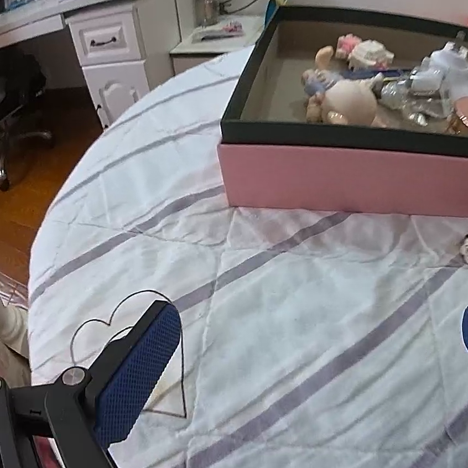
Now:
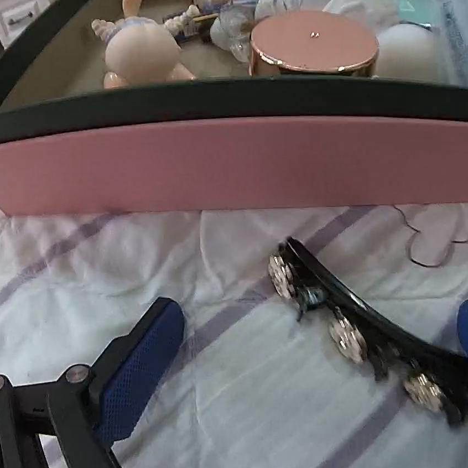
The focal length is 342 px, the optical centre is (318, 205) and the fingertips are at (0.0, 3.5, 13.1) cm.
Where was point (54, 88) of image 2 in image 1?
[257, 112]
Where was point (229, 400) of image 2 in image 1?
[452, 322]
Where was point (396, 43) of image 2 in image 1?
out of view
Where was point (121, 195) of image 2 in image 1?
[357, 198]
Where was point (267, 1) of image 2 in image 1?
[425, 78]
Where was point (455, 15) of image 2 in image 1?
out of view
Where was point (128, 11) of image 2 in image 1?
[322, 64]
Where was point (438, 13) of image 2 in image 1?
out of view
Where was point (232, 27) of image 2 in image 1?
[403, 94]
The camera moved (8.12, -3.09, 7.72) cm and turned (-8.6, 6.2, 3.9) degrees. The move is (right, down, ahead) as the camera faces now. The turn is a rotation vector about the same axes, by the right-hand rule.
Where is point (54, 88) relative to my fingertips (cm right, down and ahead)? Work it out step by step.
Same point in image 1: (257, 112)
Lens distortion: too large to triangulate
Estimated depth ≈ 14.9 cm
Right of the camera ≈ -15.7 cm
Down from the camera ≈ -6.9 cm
Offset = (right, down, depth) - fingertips = (-15.7, -6.9, 14.9) - (0.0, 3.5, 13.1) = (-15.7, -10.4, 1.8) cm
If I closed now, would that point be between the fingertips? no
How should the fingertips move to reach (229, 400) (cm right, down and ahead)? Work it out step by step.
Same point in image 1: (452, 322)
Lens distortion: too large to triangulate
Estimated depth ≈ 9.1 cm
Right of the camera ≈ -2.8 cm
Down from the camera ≈ 6.1 cm
Offset = (right, down, depth) - fingertips = (-2.8, 6.1, 9.1) - (0.0, 3.5, 13.1) = (-2.8, 2.6, -4.0) cm
If I closed now, would that point be between the fingertips? maybe
